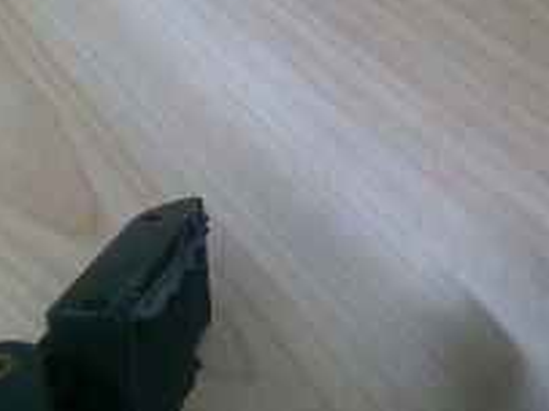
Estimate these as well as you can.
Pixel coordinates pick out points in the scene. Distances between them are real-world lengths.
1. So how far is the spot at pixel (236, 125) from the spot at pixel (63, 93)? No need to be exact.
4 centimeters
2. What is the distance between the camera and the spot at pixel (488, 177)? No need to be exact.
13 centimeters
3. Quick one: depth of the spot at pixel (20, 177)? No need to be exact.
12 centimeters
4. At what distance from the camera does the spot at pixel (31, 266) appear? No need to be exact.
11 centimeters
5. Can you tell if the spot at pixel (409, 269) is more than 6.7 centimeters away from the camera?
Yep
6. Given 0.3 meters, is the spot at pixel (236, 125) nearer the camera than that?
Yep
